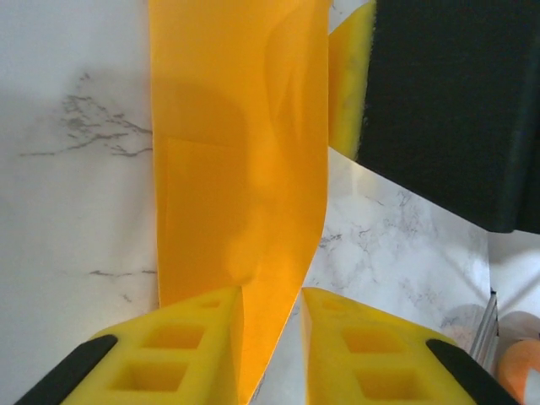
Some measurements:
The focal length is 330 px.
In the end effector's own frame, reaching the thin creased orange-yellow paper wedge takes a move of 10 mm to the left, 59 mm up and 39 mm forward.
